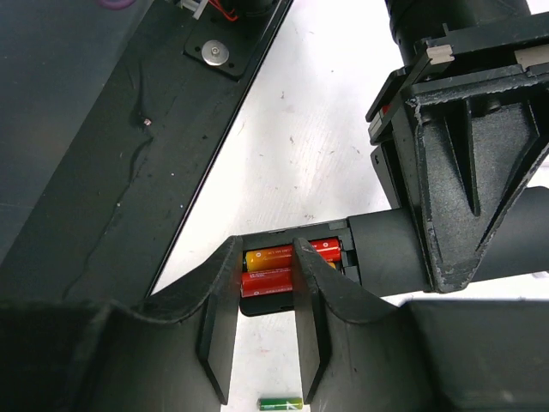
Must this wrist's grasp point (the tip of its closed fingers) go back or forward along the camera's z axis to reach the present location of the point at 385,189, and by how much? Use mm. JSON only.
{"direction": "forward", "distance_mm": 35}

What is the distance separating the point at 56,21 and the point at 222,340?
40.8 centimetres

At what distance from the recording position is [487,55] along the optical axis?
13.7 centimetres

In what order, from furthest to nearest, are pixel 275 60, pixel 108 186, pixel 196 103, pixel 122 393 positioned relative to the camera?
1. pixel 275 60
2. pixel 196 103
3. pixel 108 186
4. pixel 122 393

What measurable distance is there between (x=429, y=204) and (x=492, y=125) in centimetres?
4.7

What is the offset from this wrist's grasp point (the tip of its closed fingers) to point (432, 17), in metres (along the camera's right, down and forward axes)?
(0.078, -0.107, 0.008)

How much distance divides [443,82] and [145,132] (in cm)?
29.7

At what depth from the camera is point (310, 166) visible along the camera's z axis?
38.0cm

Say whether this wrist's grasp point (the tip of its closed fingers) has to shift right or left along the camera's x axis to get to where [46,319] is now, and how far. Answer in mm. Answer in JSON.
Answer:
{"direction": "left", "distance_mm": 19}

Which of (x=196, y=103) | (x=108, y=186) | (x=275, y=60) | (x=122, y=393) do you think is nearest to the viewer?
(x=122, y=393)

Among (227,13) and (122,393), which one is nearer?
(122,393)

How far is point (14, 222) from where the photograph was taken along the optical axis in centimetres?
31.8

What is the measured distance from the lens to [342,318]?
6.5 cm

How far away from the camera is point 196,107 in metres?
0.365

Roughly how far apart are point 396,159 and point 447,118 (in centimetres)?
3.2

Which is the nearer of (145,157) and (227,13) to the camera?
(145,157)

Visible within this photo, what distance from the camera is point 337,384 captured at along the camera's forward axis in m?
0.064

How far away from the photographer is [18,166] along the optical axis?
12.82 inches

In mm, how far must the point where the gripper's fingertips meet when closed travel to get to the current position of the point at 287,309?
30

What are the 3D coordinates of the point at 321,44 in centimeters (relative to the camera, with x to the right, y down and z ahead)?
(5.8, -19.3, 40.3)

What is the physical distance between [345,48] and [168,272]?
1.080 feet

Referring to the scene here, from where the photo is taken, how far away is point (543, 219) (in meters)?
0.147

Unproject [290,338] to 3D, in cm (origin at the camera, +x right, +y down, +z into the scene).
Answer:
(1.8, 13.9, 35.0)

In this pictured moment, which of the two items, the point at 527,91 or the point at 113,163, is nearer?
the point at 527,91

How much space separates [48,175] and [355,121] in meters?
0.333

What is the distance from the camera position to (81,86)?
0.346m

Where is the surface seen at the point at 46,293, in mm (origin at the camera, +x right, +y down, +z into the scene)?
(-213, 84, 315)
